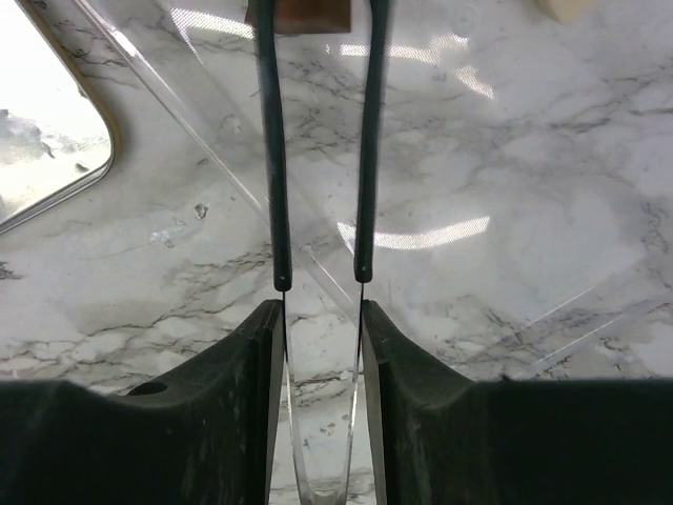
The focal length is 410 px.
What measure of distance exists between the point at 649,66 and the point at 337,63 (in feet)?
0.48

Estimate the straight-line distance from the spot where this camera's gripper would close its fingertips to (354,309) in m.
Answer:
0.09

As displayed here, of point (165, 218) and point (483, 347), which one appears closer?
point (165, 218)

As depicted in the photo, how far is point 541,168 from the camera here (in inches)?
8.28

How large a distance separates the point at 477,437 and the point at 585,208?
0.23 m

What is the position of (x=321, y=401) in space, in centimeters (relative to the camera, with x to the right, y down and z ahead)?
(-1.2, 9.5, 26.9)

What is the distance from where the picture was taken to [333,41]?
177mm

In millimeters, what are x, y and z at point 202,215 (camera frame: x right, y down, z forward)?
(-69, -20, 207)

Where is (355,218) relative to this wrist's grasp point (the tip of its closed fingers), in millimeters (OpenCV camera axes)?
(14, -39, 64)

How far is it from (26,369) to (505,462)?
0.29 meters

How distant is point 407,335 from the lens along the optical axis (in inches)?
9.87

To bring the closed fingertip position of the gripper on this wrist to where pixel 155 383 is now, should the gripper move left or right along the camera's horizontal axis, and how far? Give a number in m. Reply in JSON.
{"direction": "left", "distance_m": 0.029}

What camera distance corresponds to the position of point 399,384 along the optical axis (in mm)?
73

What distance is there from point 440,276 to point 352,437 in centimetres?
13.5

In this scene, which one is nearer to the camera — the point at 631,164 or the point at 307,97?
the point at 307,97

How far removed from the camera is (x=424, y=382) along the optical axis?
75 mm

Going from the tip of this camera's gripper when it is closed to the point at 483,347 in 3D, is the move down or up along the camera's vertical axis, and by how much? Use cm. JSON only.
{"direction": "down", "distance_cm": 3.9}

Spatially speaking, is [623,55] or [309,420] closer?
[623,55]

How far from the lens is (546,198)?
218 millimetres

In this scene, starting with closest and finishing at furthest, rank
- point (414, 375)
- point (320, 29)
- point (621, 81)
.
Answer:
point (414, 375)
point (320, 29)
point (621, 81)

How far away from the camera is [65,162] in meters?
0.19

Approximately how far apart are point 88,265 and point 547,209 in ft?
0.80

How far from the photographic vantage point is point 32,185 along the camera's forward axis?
19.1cm

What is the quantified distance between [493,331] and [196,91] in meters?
0.21

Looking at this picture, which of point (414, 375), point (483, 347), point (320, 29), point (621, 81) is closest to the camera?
point (414, 375)

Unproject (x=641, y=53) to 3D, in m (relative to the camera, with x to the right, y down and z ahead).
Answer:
(0.140, -0.094, 0.189)

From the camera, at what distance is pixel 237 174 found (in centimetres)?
19.9
